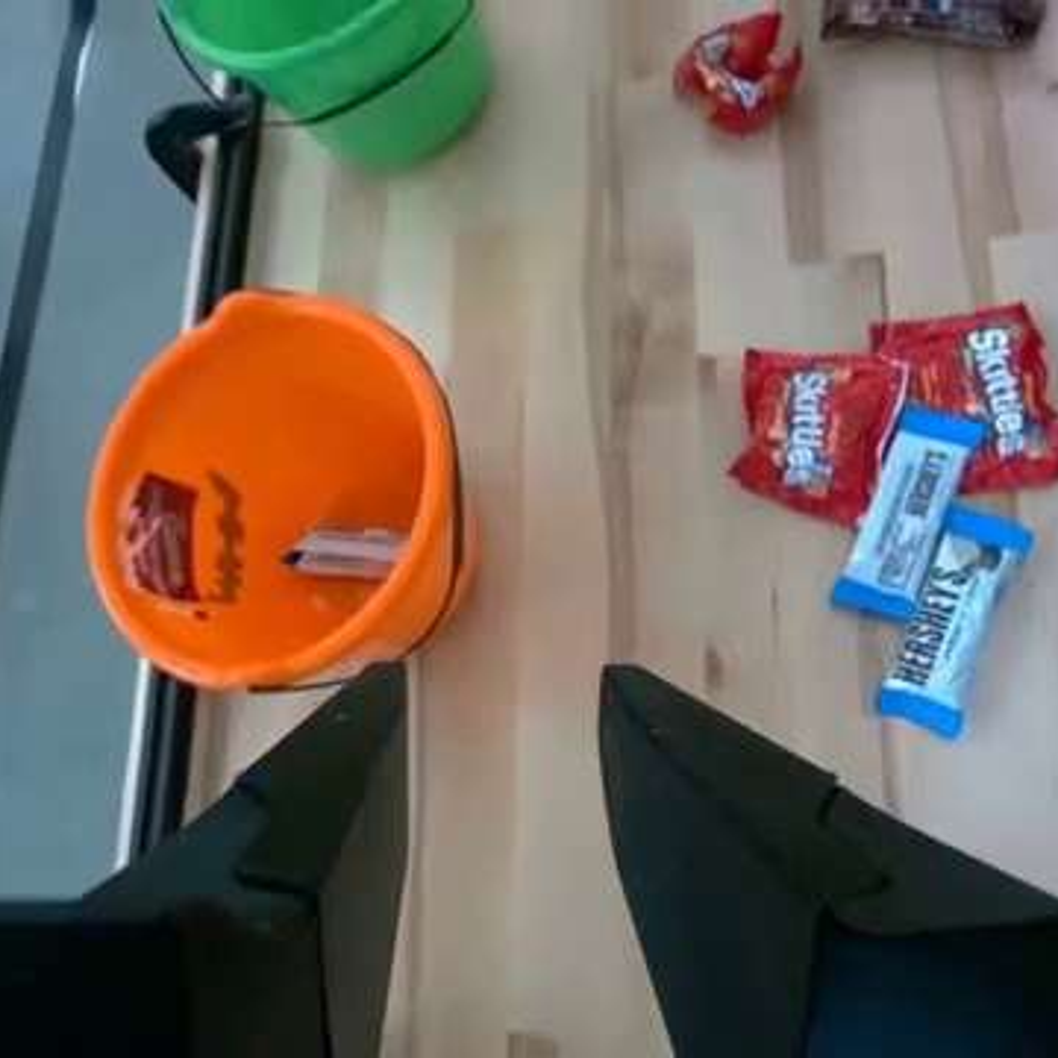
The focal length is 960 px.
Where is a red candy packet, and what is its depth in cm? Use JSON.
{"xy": [818, 398], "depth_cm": 43.0}
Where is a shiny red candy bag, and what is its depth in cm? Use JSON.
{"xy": [727, 72], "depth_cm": 48.2}
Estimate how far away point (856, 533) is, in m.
0.423
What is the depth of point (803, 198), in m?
0.473
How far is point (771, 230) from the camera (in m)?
0.475
